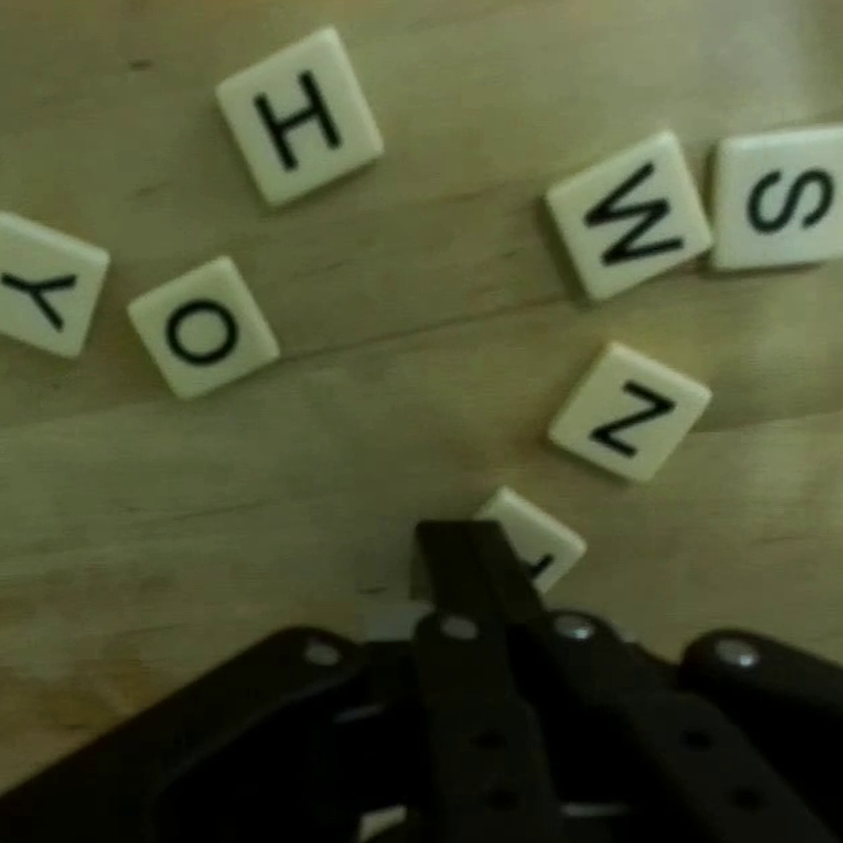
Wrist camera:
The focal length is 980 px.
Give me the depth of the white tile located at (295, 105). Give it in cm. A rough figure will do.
14 centimetres
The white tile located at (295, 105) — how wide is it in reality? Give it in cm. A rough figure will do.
2 centimetres
